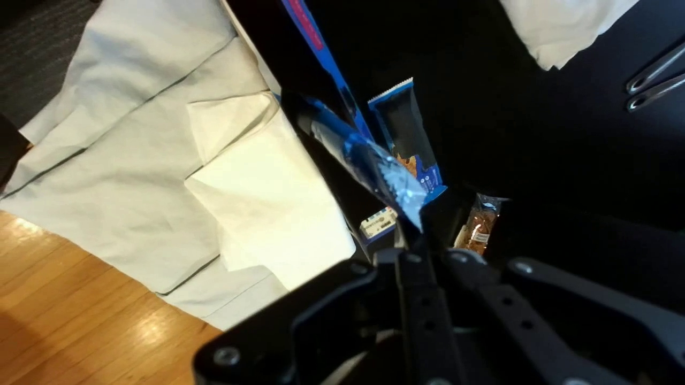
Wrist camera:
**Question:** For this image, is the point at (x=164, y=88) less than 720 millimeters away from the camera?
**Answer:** Yep

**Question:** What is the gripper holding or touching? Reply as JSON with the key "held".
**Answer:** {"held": "shiny blue and silver wrapper"}

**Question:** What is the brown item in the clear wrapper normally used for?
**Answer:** eating as a snack

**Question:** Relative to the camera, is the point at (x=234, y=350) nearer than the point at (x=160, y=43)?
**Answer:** Yep

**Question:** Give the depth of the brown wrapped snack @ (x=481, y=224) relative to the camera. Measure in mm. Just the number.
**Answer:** 470

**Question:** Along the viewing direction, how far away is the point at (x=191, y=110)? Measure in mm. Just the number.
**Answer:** 334

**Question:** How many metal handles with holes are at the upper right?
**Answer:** two

